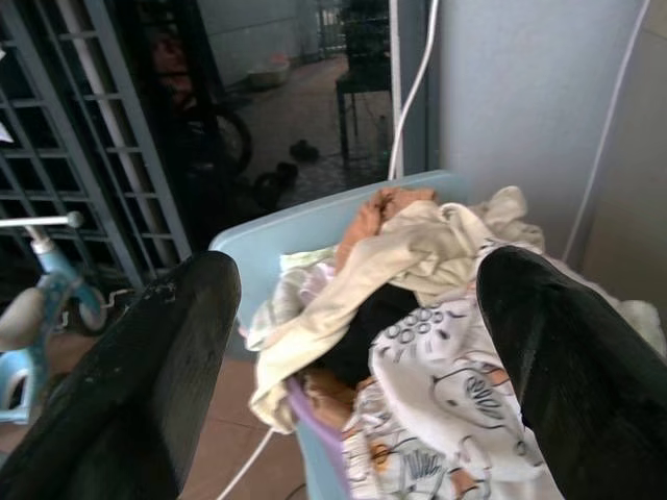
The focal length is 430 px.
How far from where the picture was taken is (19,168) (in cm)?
108.3

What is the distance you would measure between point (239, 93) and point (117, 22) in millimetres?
276

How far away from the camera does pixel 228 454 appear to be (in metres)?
0.88

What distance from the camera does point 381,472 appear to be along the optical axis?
0.802 ft

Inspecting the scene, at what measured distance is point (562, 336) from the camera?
0.224 feet

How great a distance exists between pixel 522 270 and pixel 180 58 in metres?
1.05

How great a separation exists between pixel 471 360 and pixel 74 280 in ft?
3.70

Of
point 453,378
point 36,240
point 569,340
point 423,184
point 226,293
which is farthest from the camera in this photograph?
point 36,240

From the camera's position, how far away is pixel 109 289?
121.9cm

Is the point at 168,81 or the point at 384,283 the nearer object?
the point at 384,283

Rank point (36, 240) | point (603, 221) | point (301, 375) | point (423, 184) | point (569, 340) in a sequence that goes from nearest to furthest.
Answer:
point (569, 340) < point (301, 375) < point (423, 184) < point (603, 221) < point (36, 240)

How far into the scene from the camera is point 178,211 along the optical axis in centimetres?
104.1

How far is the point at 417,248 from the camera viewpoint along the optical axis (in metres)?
0.37

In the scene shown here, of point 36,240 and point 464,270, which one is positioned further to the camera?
point 36,240

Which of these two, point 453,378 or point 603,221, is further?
point 603,221

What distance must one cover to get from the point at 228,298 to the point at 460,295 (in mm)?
273

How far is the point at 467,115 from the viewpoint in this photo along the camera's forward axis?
2.615 feet

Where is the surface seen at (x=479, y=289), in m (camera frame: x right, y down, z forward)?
(0.035, 0.011, 0.102)

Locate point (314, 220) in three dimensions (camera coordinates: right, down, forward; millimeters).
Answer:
(-28, -30, 490)

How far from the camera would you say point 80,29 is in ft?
2.85

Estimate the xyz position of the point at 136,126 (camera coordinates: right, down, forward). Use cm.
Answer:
(-45.8, -26.9, 93.7)

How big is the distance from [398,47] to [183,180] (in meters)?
0.64

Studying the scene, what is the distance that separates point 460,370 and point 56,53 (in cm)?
105.5
